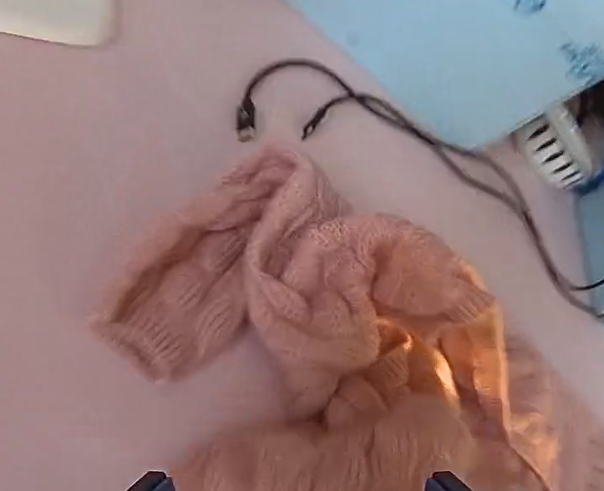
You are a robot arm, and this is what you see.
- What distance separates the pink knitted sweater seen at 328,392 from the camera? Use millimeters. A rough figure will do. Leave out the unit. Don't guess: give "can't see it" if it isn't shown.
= 256
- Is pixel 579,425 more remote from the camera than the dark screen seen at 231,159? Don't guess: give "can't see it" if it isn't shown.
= can't see it
